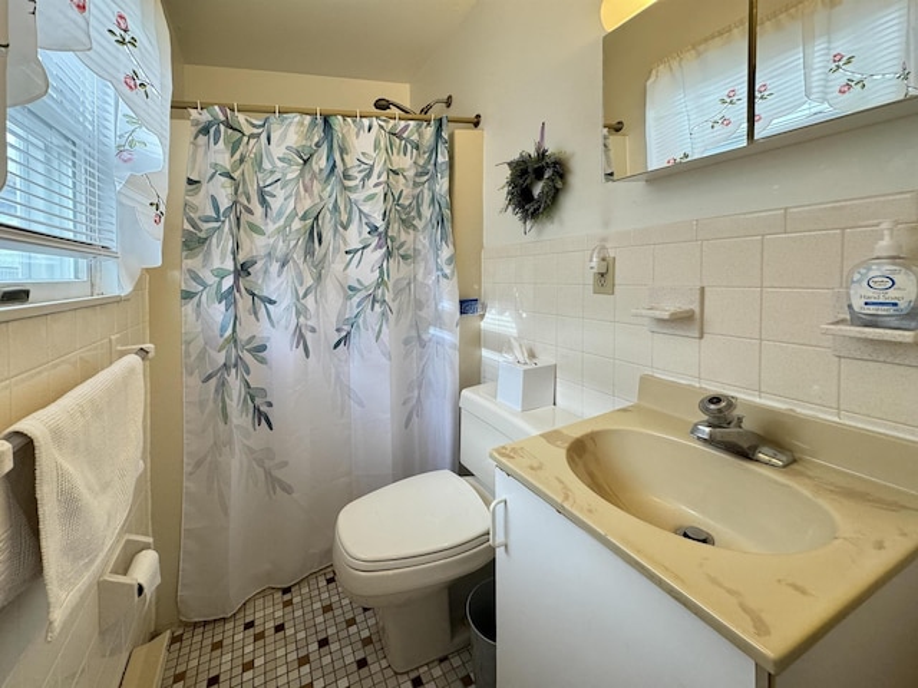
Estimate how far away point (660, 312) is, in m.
0.974
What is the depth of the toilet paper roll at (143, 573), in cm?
103.6
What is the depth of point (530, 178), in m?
1.393
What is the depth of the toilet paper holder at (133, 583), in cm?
96.3
